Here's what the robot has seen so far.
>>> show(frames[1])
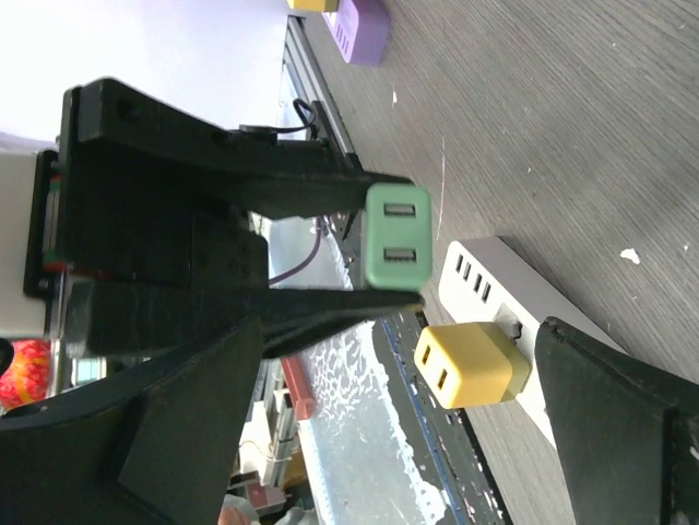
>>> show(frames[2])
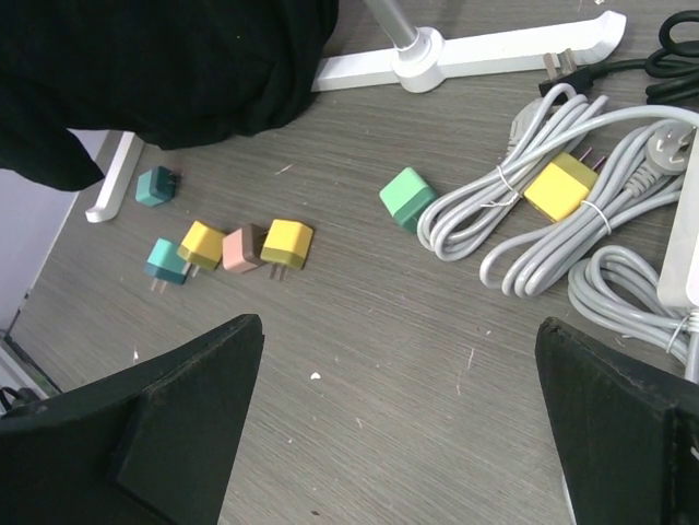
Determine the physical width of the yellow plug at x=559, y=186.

roughly 47 mm

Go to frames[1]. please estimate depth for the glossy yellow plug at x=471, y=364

Its depth is about 226 mm.

